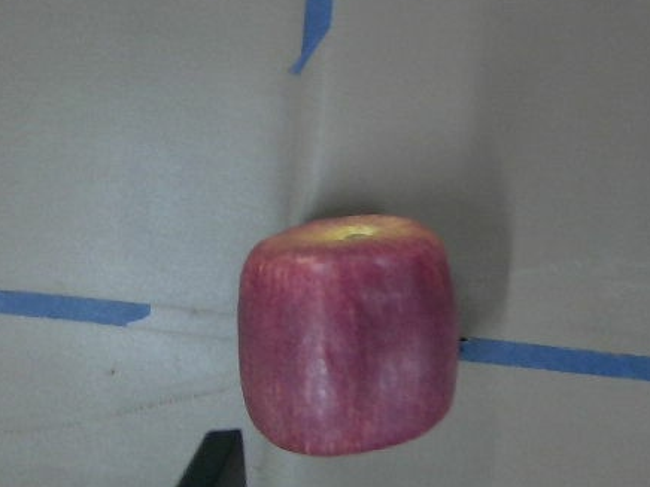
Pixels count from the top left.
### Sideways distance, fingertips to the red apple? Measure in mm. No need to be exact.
left: 27 mm

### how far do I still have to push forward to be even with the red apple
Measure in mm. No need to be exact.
42 mm

